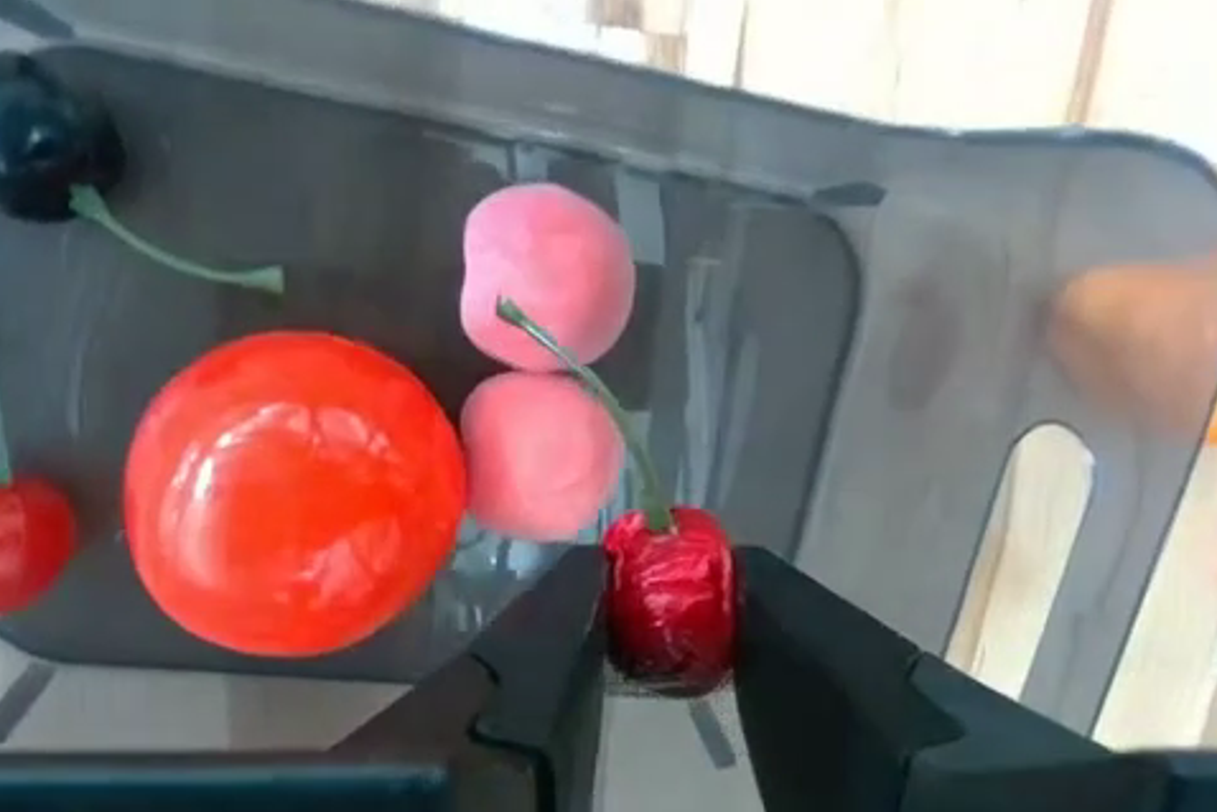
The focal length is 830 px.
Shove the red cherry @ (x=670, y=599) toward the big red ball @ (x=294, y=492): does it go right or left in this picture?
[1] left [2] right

1

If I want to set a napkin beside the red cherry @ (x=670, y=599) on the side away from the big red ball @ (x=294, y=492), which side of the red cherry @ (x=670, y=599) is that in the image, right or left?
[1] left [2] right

2

